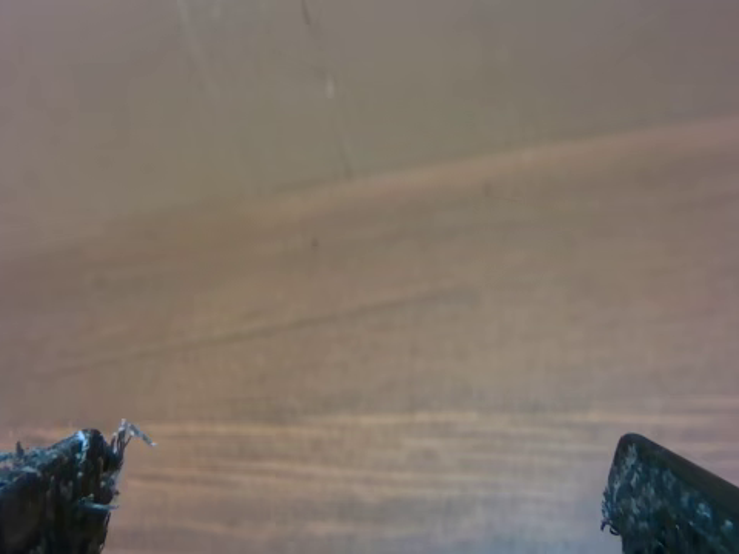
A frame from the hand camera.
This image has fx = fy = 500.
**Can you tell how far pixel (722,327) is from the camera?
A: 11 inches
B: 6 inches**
A

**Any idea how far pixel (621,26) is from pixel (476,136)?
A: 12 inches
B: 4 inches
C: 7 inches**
C

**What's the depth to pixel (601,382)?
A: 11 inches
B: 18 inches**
A

